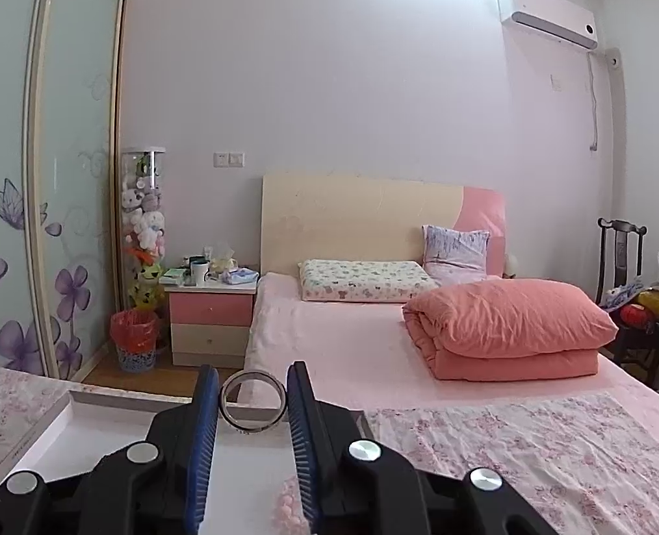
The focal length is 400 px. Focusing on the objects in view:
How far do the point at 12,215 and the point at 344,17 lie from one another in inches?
81.23

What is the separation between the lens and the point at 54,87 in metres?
1.323

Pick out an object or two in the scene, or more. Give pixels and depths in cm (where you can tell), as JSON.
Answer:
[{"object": "tray", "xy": [40, 438], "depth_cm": 28.5}, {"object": "small silver bangle", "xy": [235, 417]}]

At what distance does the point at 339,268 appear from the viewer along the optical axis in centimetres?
204.0

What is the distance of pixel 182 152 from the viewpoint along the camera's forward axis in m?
2.124

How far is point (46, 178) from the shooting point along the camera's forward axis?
1357 millimetres

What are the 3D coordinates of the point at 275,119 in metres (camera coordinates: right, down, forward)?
(-0.284, -0.842, 2.153)

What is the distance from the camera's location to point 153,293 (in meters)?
2.014

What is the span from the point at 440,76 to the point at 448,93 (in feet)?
0.390

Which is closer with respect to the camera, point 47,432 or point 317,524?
point 317,524

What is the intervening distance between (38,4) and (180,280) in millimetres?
1550

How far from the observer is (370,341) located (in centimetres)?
144.3

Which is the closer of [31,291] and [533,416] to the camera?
[533,416]

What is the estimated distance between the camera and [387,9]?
209.4cm

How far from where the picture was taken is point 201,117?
2.100 metres

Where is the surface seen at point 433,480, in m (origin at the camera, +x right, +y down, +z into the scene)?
(0.023, 0.042, 0.072)

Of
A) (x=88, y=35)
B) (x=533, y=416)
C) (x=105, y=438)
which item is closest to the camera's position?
(x=105, y=438)

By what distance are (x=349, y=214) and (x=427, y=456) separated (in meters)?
1.913
